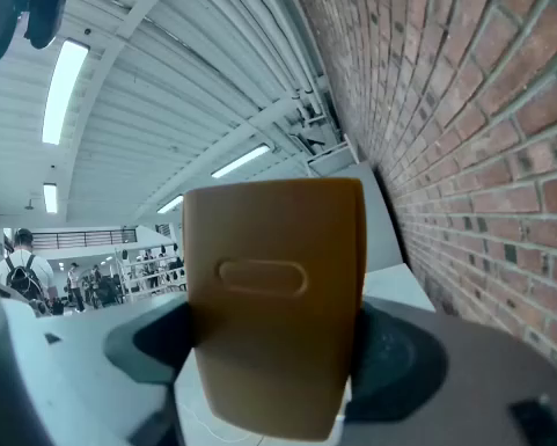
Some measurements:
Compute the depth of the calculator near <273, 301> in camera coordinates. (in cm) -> 8cm
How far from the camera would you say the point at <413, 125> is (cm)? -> 50cm
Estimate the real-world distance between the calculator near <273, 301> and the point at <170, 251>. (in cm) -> 599cm
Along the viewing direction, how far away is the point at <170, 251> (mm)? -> 4951mm
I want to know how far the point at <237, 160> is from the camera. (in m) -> 2.81m
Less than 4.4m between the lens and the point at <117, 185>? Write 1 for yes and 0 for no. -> 1
